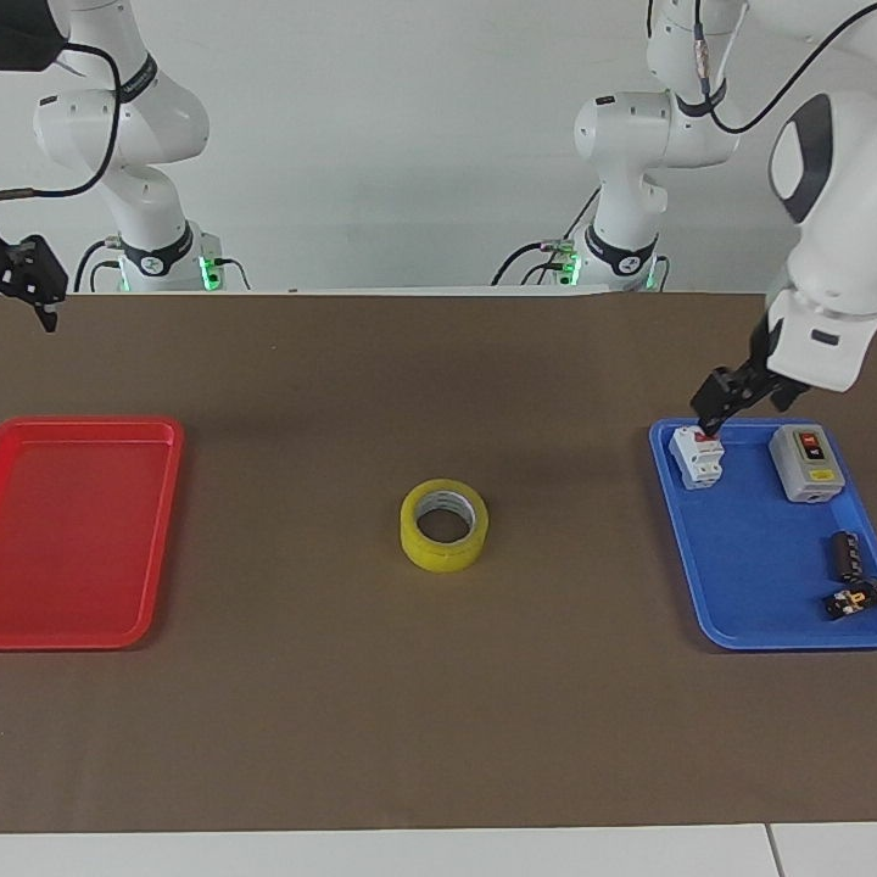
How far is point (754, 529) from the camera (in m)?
0.993
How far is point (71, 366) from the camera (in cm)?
114.5
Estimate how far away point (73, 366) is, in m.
1.145
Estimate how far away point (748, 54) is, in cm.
157.6
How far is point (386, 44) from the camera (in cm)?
153.3
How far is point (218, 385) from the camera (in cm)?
113.0
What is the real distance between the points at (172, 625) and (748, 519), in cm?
75.8
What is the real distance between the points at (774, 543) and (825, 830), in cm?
33.7
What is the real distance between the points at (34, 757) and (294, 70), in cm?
135.5
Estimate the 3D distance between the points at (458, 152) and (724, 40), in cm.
82.8
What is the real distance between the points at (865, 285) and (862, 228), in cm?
5.3
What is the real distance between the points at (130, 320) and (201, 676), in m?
0.608
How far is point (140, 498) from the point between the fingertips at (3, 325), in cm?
34.4
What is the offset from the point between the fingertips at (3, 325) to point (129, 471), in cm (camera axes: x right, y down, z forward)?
1.2, 15.4, 30.9
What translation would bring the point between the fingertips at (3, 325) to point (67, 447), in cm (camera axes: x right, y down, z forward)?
-8.2, 12.1, 32.9
